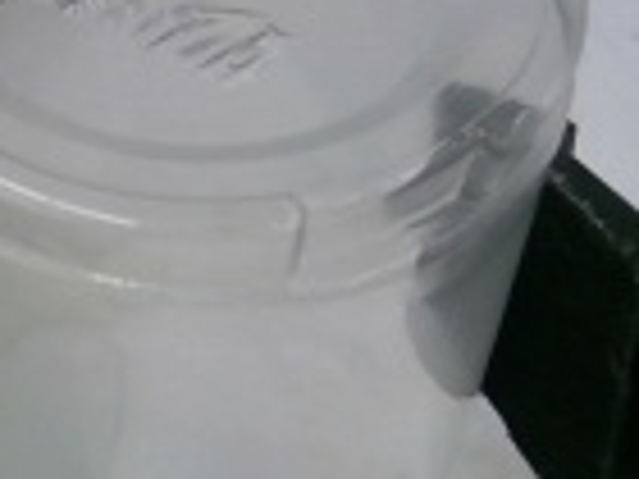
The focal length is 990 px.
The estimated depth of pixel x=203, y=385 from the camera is 7.7 cm.
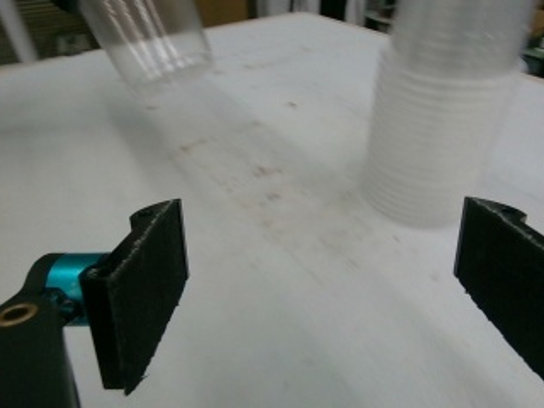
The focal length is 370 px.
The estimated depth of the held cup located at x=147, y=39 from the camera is 19.1 cm.
